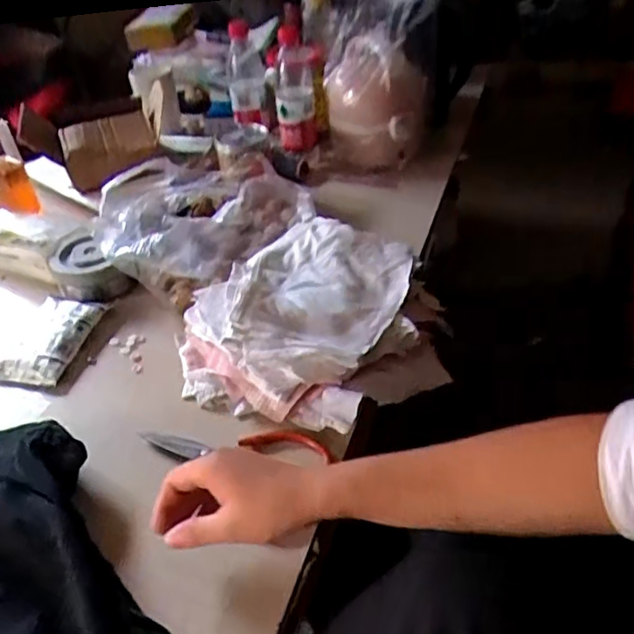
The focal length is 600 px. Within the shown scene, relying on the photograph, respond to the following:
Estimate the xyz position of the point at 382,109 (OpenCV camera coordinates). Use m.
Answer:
(0.110, -0.350, 1.011)

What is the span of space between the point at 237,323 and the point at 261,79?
1.808 ft

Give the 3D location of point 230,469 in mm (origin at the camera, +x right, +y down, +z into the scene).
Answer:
(-64, 113, 443)

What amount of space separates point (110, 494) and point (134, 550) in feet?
0.242

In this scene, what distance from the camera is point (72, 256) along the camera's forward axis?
31.19 inches

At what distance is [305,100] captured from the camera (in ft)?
3.118

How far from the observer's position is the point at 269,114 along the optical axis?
3.371 ft

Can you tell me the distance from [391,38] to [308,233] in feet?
1.208

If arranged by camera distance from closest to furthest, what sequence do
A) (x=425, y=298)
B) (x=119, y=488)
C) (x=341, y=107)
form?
(x=119, y=488) → (x=425, y=298) → (x=341, y=107)

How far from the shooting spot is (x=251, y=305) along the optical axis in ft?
2.025

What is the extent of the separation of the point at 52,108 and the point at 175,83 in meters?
0.688

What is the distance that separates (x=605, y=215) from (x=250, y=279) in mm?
1081

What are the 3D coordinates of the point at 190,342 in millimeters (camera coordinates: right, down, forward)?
(-141, 29, 669)

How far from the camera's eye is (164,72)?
1139 millimetres

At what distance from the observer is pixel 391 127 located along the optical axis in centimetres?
93.6

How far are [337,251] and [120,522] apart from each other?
0.354m

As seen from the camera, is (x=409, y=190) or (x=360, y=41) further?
(x=409, y=190)

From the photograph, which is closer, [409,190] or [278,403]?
[278,403]

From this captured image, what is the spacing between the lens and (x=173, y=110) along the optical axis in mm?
1105

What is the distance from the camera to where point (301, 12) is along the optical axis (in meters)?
1.061

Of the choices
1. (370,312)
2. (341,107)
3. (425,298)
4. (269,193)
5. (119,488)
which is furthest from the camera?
(341,107)

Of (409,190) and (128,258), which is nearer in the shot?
(128,258)

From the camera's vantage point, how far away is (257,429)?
0.597 meters
